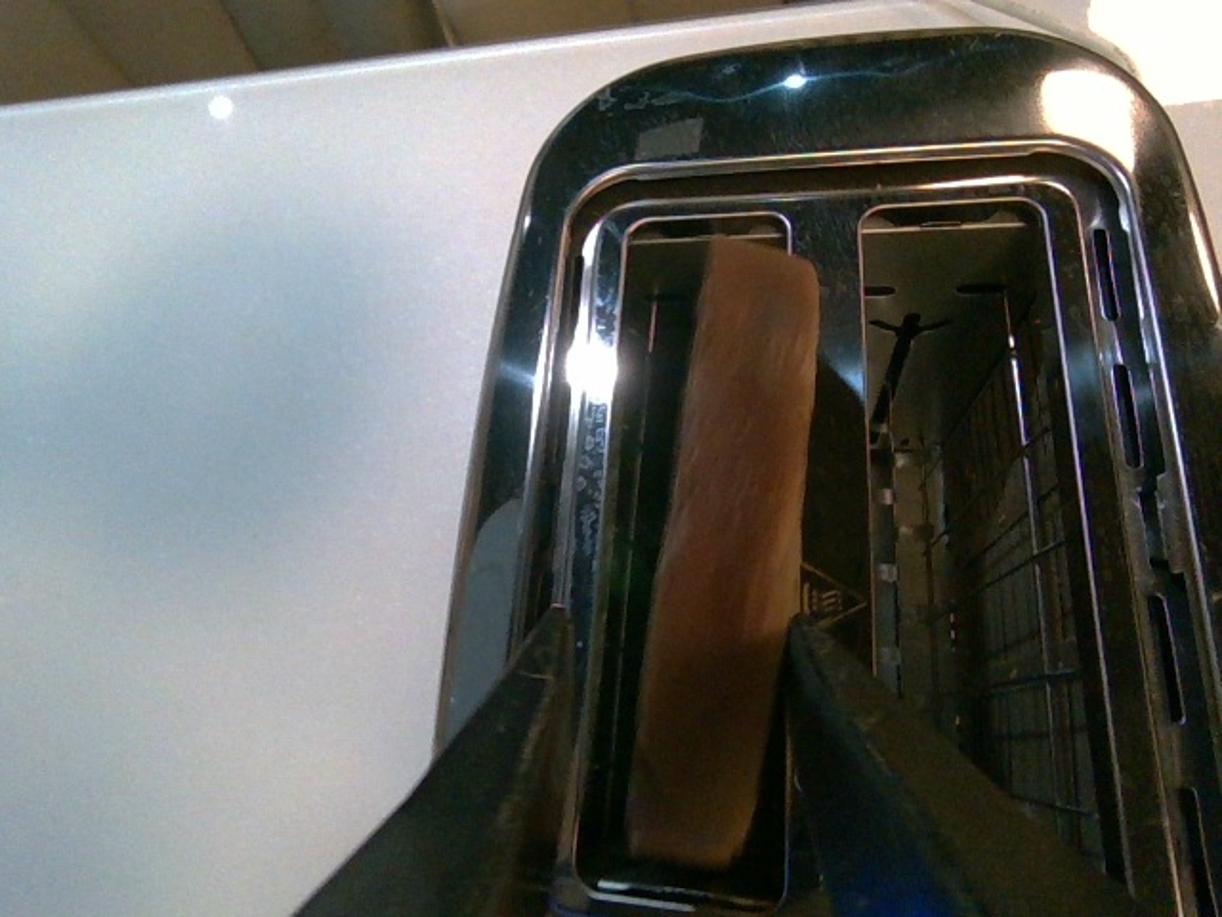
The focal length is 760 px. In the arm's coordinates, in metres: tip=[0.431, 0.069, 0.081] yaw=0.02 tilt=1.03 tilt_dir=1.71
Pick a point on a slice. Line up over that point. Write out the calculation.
Slice: at (736, 480)
Where the gripper would land: (680, 659)
Error right in the picture ~ 0.011 m
Error up in the picture ~ 0.027 m
Picture right, in the arm's axes = (cos(yaw), sin(yaw)) = (cos(0.02), sin(0.02)) = (1.000, 0.020)
Picture up, in the arm's axes = (-sin(yaw), cos(yaw)) = (-0.020, 1.000)
Move = error right * picture right + error up * picture up = 0.011 * (1.000, 0.020) + 0.027 * (-0.020, 1.000) = (0.010, 0.027) m
New position = tip + move = (0.431, 0.069) + (0.010, 0.027) = (0.441, 0.096) m
Distance to move = sqrt(0.010**2 + 0.027**2) = 0.029 m
Lined up to begin with (within 0.02 m)? 0.029 >= 0.02, so no
